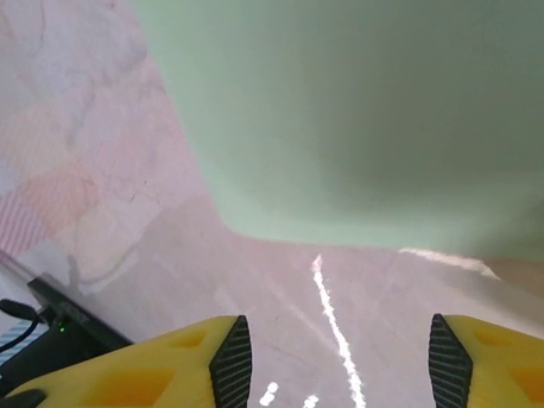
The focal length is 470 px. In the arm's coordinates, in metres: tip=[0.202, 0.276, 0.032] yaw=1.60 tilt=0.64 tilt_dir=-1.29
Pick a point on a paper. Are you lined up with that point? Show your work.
Paper: at (352, 30)
Going straight down, the gripper lands at: (399, 263)
Gap right in the picture ≈ -0.012 m
Gap up in the picture ≈ 0.053 m
Picture right, in the arm's axes = (cos(yaw), sin(yaw)) = (cos(1.60), sin(1.60)) = (-0.029, 1.000)
Picture up, in the arm's axes = (-sin(yaw), cos(yaw)) = (-1.000, -0.029)
Move = gap right * picture right + gap up * picture up = -0.012 * (-0.029, 1.000) + 0.053 * (-1.000, -0.029) = (-0.053, -0.014) m
New position = tip + move = (0.202, 0.276) + (-0.053, -0.014) = (0.149, 0.262) m
Distance to move = sqrt((-0.053)^2 + (-0.014)^2) = 0.055 m
Lined up (within 0.02 m)? 0.055 >= 0.02, so no
